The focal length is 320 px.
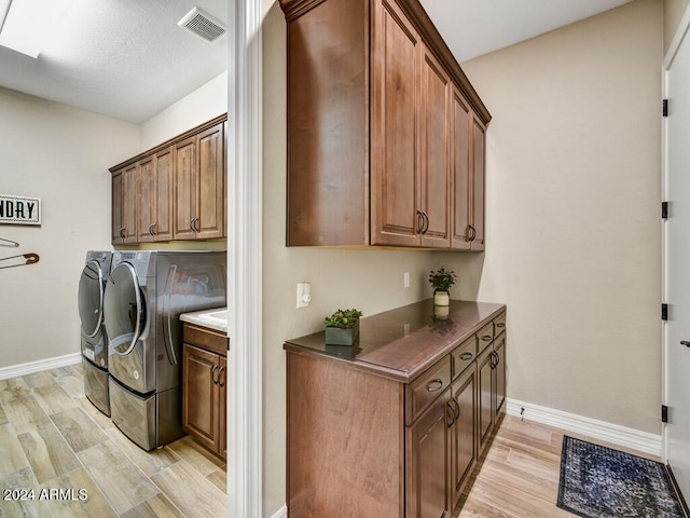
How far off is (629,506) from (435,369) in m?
1.35

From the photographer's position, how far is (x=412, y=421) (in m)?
1.15

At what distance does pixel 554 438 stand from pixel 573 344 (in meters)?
0.66

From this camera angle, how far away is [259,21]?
4.48 ft

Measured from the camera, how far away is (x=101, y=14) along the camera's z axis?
2260 millimetres

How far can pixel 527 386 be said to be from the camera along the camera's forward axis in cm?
253

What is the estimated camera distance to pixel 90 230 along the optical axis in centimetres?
384

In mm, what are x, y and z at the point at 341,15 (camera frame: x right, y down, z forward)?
(-15, -996, 1331)

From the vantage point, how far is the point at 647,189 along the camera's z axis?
2.08m

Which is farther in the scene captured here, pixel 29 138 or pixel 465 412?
pixel 29 138

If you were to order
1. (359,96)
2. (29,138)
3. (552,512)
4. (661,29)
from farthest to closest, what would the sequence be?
(29,138) → (661,29) → (552,512) → (359,96)

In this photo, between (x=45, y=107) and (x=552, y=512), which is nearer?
(x=552, y=512)

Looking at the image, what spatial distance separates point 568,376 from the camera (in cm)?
237

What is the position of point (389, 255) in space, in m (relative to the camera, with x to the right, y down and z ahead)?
(0.32, -0.03, 2.34)

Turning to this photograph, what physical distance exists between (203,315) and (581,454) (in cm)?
256

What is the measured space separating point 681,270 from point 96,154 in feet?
17.6

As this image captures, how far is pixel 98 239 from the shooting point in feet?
12.8

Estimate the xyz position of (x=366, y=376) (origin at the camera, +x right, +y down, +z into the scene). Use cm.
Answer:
(8, 44, 123)

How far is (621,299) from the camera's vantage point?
7.13 feet

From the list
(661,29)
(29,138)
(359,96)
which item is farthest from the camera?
(29,138)

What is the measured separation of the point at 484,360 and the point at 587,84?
205cm

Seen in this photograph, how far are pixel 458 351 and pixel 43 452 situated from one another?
2.66 m

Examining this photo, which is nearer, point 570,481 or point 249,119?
point 249,119
